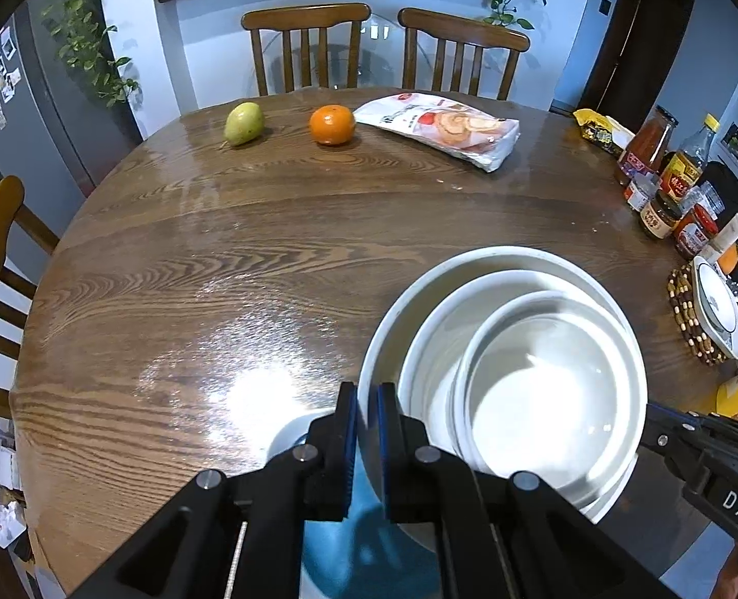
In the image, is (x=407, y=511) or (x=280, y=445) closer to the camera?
(x=407, y=511)

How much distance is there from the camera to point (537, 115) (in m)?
0.522

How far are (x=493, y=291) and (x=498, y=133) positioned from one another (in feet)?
1.005

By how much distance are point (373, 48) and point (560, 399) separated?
1.434 metres

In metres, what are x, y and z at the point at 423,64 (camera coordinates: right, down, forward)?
(0.230, -1.036, 1.079)

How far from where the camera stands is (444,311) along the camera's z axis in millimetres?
119

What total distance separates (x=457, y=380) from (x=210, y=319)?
0.224m

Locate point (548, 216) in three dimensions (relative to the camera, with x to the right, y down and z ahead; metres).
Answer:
(0.225, -0.107, 0.342)

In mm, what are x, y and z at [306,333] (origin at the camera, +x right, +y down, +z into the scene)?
(-51, 27, 249)

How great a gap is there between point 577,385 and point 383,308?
0.558 ft

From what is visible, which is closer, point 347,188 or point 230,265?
point 230,265

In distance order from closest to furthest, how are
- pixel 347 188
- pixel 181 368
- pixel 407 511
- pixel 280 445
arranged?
pixel 407 511
pixel 280 445
pixel 181 368
pixel 347 188

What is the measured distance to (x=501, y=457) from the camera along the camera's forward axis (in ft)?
0.365

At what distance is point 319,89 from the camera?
0.498m

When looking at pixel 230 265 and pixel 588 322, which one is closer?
pixel 588 322

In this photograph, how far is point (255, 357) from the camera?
23.6 cm

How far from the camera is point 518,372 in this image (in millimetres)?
126

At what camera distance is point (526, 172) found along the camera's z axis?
389mm

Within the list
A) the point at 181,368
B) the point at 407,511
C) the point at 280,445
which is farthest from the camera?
the point at 181,368

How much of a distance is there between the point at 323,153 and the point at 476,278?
32.3cm

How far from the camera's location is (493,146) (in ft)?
1.076

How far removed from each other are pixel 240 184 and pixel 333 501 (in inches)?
14.52

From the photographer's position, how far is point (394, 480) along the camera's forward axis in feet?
0.229
